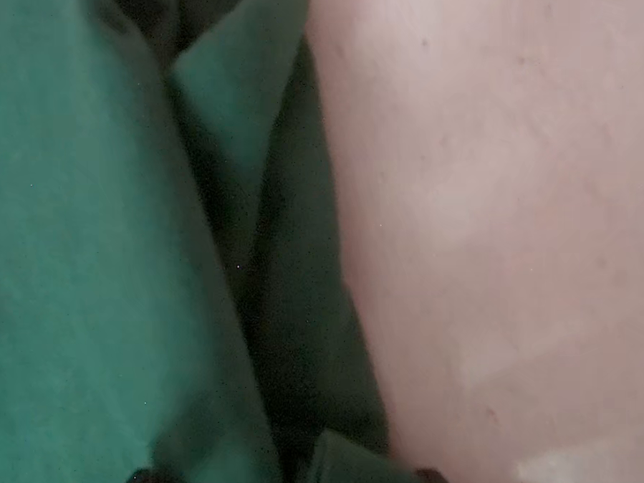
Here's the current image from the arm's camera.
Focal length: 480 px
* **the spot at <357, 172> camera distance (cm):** 10.1
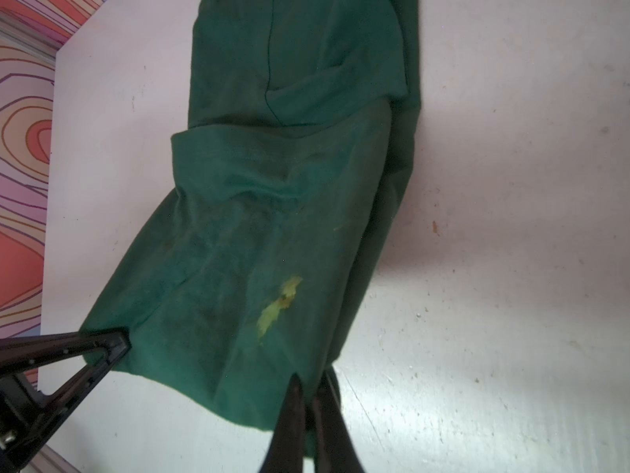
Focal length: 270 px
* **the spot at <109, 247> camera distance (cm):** 38.3
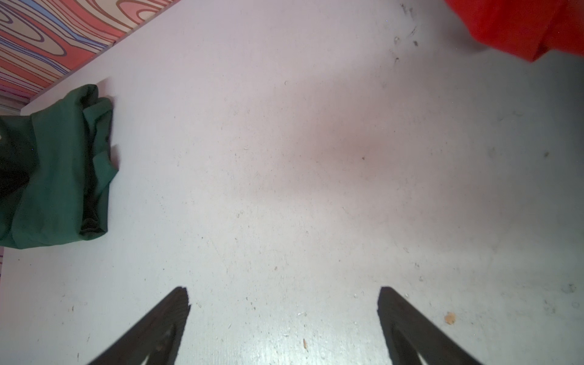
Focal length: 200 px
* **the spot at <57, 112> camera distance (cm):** 33.8
